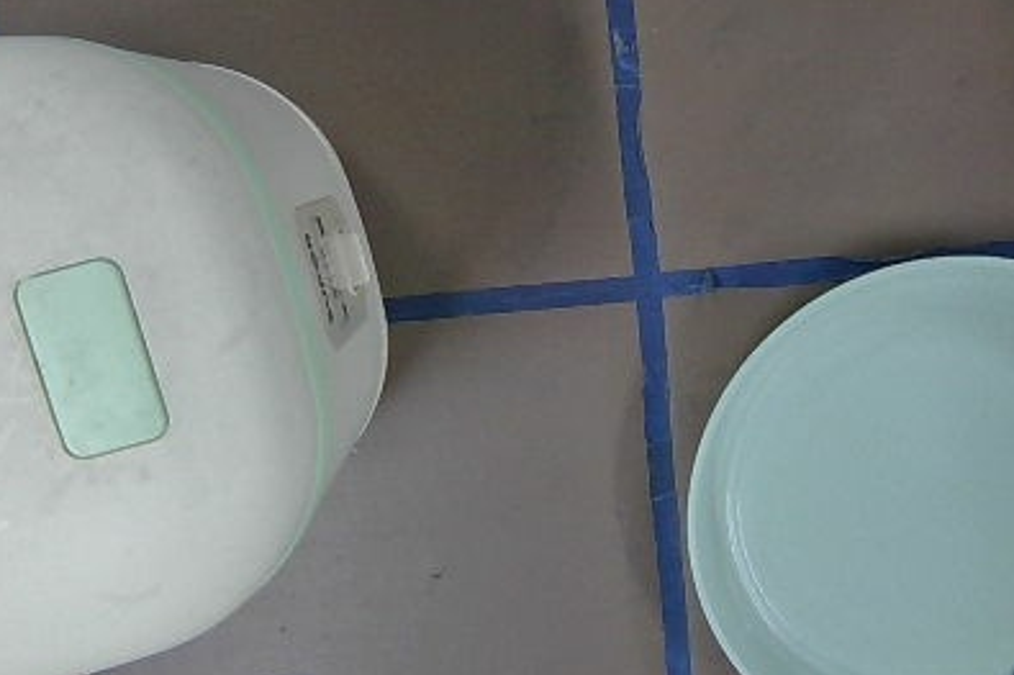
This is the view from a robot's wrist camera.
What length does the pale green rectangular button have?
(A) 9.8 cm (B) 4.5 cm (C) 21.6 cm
B
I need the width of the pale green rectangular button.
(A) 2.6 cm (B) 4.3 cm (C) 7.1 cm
A
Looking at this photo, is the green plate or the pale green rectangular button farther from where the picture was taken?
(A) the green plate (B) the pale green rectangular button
A
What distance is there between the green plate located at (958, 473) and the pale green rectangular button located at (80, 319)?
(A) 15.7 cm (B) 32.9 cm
B
